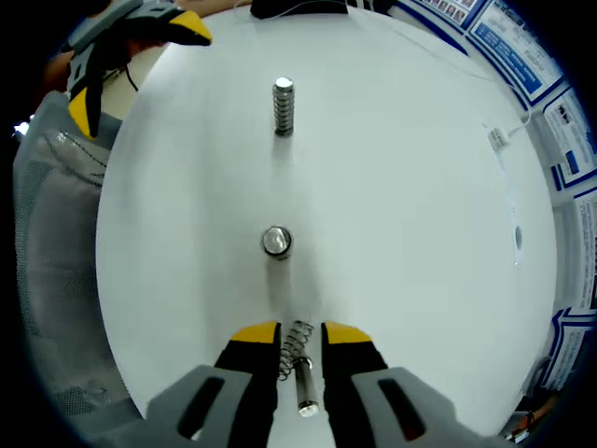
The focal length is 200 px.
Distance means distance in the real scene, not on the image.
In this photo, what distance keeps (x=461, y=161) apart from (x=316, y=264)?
220 mm

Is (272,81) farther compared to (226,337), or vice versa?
(272,81)

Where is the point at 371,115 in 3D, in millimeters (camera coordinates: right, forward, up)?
(72, 169, 120)

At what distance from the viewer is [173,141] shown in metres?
0.148

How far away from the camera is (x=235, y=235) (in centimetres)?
14.0

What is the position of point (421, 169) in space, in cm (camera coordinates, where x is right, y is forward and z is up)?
(11.9, 16.3, 6.1)

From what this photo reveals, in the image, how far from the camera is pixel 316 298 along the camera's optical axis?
13.7 cm

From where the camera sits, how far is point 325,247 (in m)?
0.143

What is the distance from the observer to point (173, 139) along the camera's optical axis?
0.148 metres

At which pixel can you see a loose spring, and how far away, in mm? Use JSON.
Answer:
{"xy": [296, 346], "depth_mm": 129}

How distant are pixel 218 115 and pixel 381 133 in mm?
161

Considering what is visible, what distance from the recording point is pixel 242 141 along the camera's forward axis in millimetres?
152

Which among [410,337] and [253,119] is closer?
[410,337]

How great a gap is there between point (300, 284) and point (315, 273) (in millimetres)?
13

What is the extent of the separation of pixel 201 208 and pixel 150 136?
12.1cm

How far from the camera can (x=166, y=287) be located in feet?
0.420

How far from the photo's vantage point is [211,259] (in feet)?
0.444

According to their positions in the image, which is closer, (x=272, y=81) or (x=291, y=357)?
(x=291, y=357)
